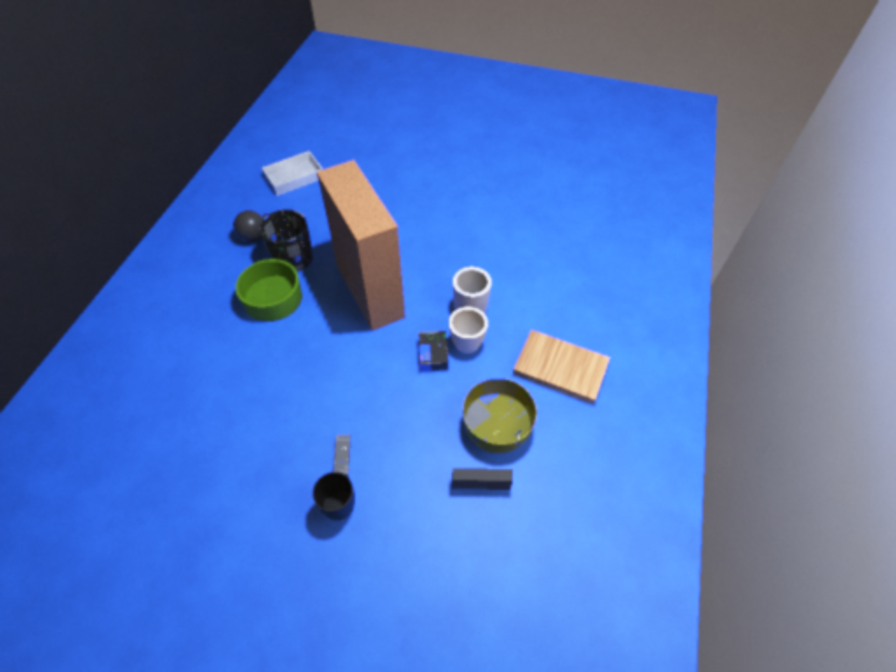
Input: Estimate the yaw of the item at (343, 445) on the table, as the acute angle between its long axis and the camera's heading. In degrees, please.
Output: 3
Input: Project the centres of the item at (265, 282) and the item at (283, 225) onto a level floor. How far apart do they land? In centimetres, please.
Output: 9.5
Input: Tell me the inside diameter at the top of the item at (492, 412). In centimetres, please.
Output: 10.2
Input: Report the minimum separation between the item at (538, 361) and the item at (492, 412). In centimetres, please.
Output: 3.8
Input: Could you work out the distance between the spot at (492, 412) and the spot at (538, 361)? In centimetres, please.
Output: 11.1
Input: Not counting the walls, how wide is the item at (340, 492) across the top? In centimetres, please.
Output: 4.9
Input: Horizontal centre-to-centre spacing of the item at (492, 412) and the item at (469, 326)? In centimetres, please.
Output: 14.9
